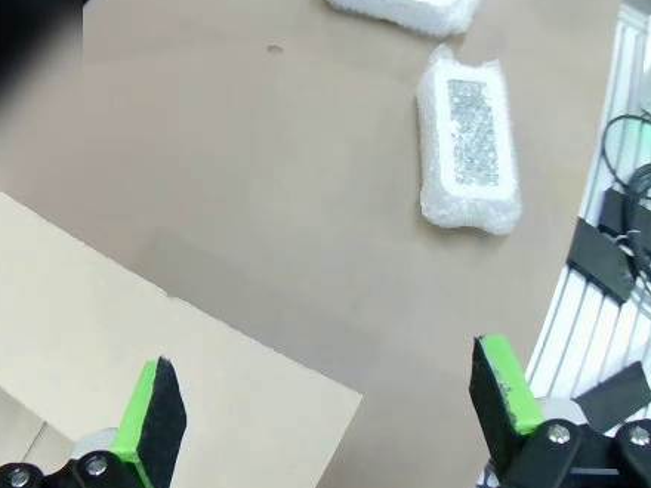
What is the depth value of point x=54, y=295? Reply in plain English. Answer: Measured from the camera, point x=54, y=295 is 333 mm away.
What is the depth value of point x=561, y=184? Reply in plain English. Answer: Measured from the camera, point x=561, y=184 is 522 mm away.
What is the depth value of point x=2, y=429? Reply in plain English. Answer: Measured from the camera, point x=2, y=429 is 410 mm away.
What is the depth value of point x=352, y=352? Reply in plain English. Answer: Measured from the camera, point x=352, y=352 is 451 mm away.
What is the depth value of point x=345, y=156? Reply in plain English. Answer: Measured from the camera, point x=345, y=156 is 508 mm away.
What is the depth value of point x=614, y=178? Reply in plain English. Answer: Measured from the camera, point x=614, y=178 is 684 mm away.
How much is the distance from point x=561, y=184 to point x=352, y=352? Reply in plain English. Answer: Between point x=561, y=184 and point x=352, y=352, the distance is 282 mm.
